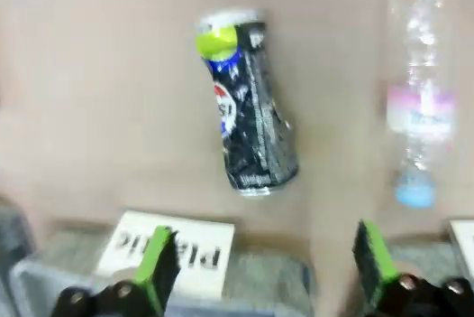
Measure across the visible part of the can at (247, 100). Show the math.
Physical span ≈ 13.3 cm
Endpoints: (226, 10), (269, 193)
Span in the image = √((269 − 226)² + (193 − 10)²) = 188 px
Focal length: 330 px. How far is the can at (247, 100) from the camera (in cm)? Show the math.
Depth = focal length × physical span ÷ span in the image = 330 × 13.3 ÷ 188 = 23.3 cm
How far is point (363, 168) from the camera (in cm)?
28.3
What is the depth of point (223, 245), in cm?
27.5
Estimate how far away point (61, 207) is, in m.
0.31
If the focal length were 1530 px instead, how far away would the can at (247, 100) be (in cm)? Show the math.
Depth = focal length × physical span ÷ span in the image = 1530 × 13.3 ÷ 188 = 108.2 cm
